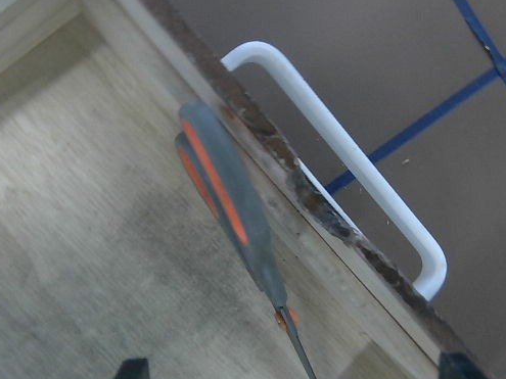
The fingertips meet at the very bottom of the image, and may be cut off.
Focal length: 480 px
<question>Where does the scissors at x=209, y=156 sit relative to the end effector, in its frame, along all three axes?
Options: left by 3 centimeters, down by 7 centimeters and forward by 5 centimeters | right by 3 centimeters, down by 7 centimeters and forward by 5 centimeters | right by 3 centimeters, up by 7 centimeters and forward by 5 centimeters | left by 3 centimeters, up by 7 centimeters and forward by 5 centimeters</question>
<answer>left by 3 centimeters, up by 7 centimeters and forward by 5 centimeters</answer>
